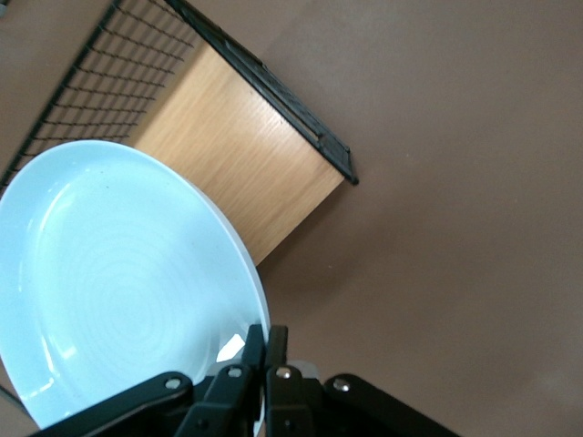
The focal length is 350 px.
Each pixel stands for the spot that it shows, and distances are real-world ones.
the spot at pixel x=296, y=167 / the spot at pixel x=308, y=157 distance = 0.013 m.
depth reading for the spot at pixel x=309, y=224 = 0.459 m.
the spot at pixel x=53, y=377-to-spot at pixel x=251, y=227 depth gap = 0.083 m.
the spot at pixel x=308, y=157 z distance from camera = 0.279 m.
